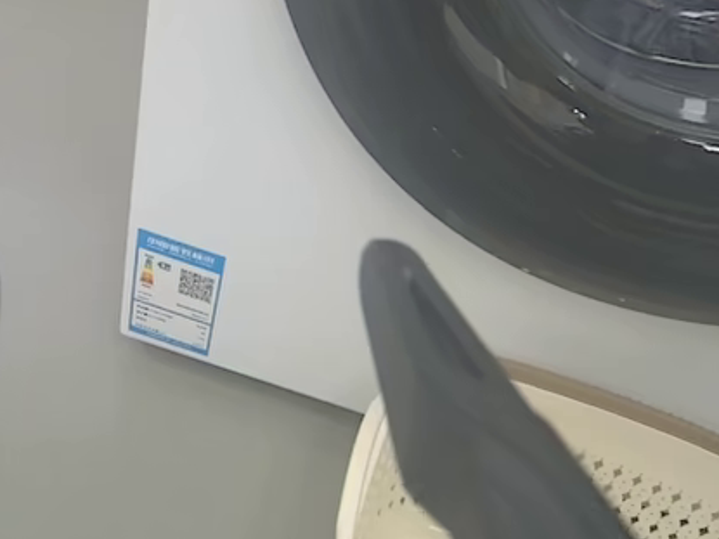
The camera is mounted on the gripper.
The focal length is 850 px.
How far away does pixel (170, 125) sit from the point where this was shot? around 520 mm
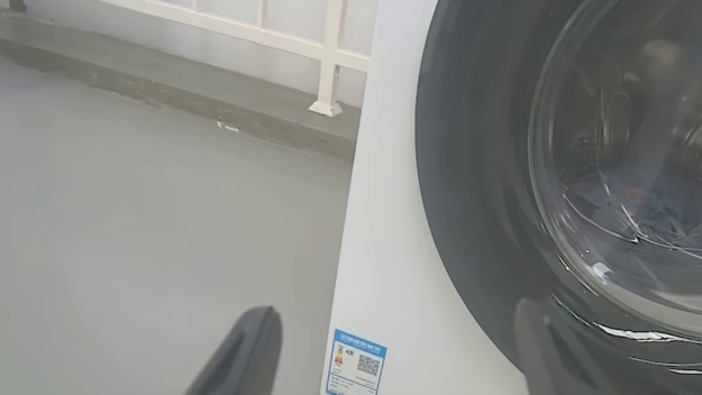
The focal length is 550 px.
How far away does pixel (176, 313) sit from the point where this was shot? around 835 mm
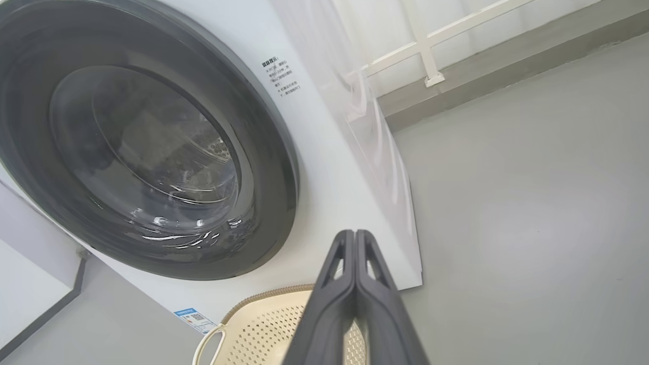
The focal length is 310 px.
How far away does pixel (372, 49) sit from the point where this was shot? around 1323 mm
